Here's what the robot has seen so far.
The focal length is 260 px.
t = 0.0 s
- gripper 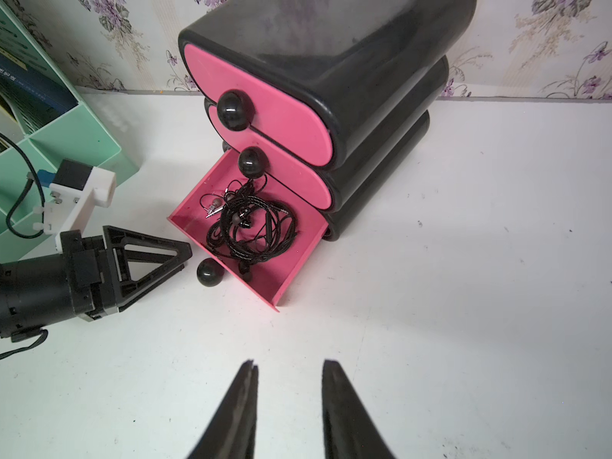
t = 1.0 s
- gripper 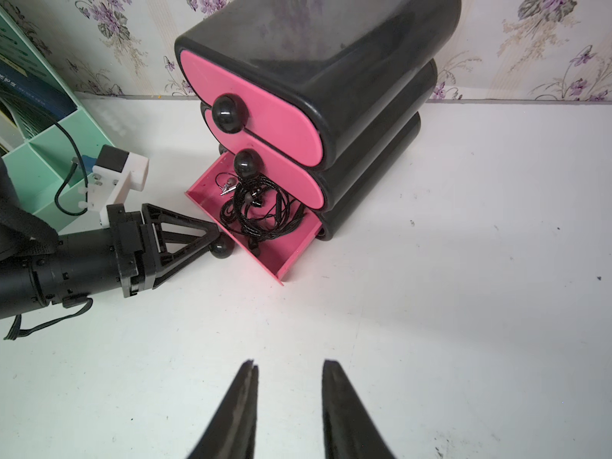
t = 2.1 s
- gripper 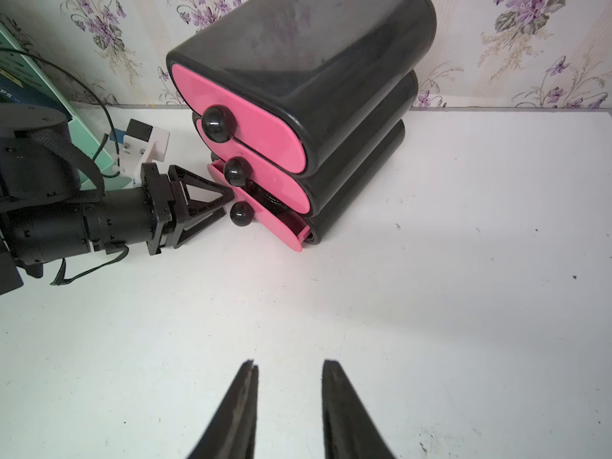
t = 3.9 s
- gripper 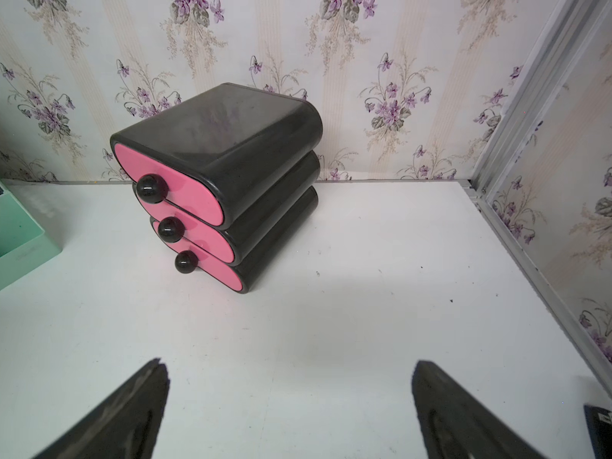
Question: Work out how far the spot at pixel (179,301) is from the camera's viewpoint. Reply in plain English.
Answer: 34.4 cm, roughly.

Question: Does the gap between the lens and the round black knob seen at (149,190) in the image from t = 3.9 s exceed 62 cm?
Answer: No.

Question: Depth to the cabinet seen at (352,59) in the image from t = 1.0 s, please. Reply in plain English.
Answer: Roughly 19.0 cm.

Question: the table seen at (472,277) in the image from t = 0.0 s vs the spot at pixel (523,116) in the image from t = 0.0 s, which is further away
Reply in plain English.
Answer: The spot at pixel (523,116) in the image from t = 0.0 s is further away.

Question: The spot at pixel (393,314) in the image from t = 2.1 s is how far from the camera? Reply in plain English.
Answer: 28.9 cm or so.

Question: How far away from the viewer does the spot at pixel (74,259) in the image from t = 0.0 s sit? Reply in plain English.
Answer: Estimated at 19.8 cm.

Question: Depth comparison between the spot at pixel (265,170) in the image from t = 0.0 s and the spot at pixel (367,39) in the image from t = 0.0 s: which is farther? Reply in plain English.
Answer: The spot at pixel (265,170) in the image from t = 0.0 s sits farther back.

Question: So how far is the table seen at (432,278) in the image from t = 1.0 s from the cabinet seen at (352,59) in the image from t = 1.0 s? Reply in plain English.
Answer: 22.3 cm

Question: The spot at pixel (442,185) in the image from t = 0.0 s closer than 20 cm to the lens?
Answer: No.

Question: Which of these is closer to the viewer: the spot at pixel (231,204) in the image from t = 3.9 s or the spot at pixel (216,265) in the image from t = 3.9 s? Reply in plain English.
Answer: Pretty sure it's the spot at pixel (231,204) in the image from t = 3.9 s.

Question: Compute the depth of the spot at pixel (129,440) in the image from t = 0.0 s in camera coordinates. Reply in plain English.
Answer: Its depth is about 23.5 cm.

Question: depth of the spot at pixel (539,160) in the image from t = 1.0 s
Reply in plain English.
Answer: It's roughly 36.3 cm from the lens.

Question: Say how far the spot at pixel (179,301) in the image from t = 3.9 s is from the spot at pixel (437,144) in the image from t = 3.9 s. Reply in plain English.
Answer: Close to 53.8 cm.

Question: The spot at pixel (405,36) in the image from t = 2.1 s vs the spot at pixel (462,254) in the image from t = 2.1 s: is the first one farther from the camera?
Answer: No.

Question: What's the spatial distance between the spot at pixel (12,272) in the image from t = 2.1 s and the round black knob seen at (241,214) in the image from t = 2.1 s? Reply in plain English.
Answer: Estimated: 20.8 cm.

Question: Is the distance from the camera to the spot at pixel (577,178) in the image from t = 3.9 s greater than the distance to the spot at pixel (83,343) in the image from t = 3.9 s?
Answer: Yes.

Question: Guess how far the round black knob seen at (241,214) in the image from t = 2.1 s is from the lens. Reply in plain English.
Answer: The camera is 32.3 cm from the round black knob seen at (241,214) in the image from t = 2.1 s.

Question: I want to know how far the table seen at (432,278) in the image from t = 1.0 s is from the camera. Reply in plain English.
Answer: It's roughly 29.7 cm from the lens.

